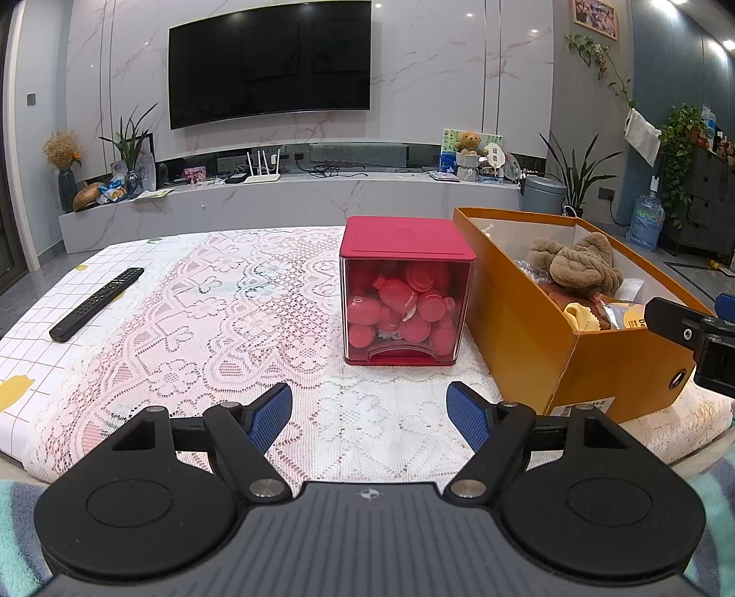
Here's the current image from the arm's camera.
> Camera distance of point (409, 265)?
28.7 cm
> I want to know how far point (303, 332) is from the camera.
37.6 cm
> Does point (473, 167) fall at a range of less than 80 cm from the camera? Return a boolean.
false
